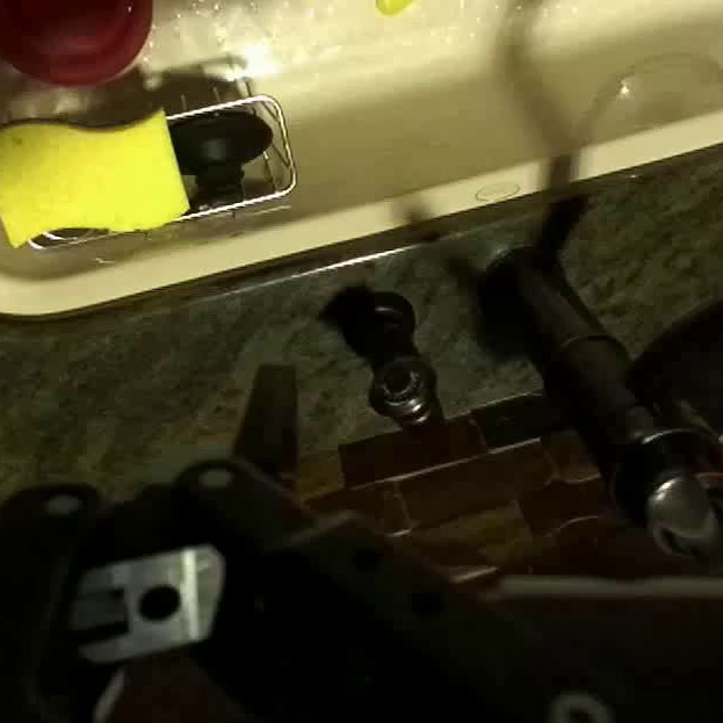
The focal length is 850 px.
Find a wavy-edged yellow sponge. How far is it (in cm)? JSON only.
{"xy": [74, 175], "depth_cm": 53.0}
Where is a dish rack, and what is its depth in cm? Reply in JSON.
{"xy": [266, 187], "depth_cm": 59.4}
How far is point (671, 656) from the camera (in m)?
0.09
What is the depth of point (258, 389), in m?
0.14
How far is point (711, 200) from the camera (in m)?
0.58
